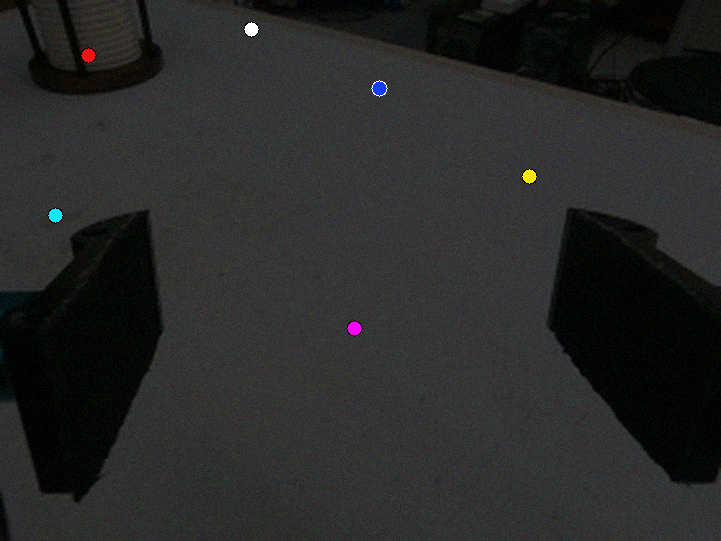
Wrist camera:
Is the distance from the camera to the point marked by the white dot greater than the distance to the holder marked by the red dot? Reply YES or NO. YES
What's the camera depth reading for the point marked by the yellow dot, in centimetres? 34.6
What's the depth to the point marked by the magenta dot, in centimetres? 24.1
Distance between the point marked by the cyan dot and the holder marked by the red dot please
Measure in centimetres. 18.3
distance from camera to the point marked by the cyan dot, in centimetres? 29.3
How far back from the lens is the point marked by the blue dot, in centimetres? 43.7
